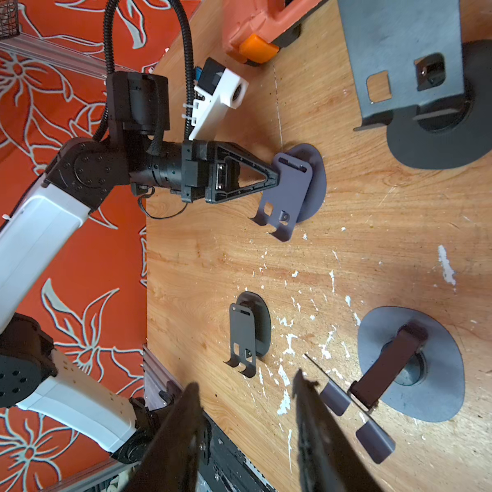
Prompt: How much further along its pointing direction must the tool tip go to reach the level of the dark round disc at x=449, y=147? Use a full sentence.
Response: The remaining forward travel before the fingers are even with the dark round disc at x=449, y=147 is 5.9 inches.

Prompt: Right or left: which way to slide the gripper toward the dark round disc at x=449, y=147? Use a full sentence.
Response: For alignment with the dark round disc at x=449, y=147, the direction of travel is right.

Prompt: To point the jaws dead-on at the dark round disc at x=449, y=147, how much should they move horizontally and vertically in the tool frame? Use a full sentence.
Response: To center the dark round disc at x=449, y=147 on the tool axis, the gripper moves 5.8 inches to the right and 2.1 inches up.

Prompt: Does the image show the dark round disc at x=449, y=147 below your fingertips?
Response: No.

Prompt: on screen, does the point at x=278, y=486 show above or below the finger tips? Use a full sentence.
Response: The point at x=278, y=486 appears below the finger tips in the photo.

